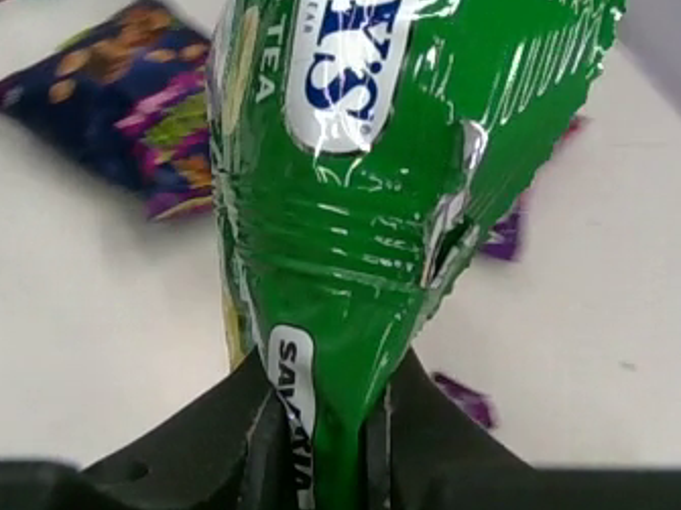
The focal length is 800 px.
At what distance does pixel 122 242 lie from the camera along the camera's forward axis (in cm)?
62.2

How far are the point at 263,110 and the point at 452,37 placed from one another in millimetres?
25

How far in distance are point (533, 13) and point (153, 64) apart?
559mm

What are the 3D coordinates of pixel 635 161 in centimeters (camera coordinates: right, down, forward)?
(26.9, -8.5, 71.4)

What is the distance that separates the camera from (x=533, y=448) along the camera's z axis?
576 mm

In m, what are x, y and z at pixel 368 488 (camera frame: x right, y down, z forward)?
(0.003, 0.026, 0.089)

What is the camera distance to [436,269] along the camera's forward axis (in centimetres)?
9.8

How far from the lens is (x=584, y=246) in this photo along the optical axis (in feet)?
2.180

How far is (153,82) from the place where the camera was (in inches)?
23.98

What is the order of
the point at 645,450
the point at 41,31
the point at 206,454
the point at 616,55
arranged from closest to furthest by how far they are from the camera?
the point at 206,454, the point at 645,450, the point at 41,31, the point at 616,55

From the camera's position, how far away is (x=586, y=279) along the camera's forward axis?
649 mm

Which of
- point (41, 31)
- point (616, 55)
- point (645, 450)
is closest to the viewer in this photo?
point (645, 450)

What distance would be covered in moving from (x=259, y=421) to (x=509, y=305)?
0.558m

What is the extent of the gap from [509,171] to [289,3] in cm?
3.4

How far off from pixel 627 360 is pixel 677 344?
49 mm

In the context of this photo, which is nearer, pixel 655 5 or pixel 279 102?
pixel 279 102

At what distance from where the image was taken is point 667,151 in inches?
28.46

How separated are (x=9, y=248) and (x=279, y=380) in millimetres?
564

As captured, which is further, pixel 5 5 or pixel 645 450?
pixel 5 5

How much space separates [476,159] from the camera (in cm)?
9.6

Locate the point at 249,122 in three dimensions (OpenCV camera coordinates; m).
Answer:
(-0.012, -0.017, 0.101)

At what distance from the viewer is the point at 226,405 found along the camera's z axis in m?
0.098

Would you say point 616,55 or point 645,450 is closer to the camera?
point 645,450
